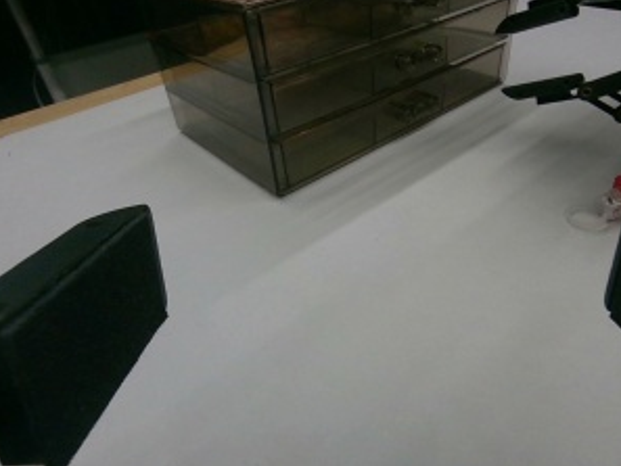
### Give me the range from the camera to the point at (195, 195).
289 millimetres

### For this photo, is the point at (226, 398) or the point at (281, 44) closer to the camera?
the point at (226, 398)

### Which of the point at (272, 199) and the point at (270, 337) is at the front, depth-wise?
the point at (270, 337)

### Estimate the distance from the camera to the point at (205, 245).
248 millimetres

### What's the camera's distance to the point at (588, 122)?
310 millimetres

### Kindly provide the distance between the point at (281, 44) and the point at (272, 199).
87 millimetres

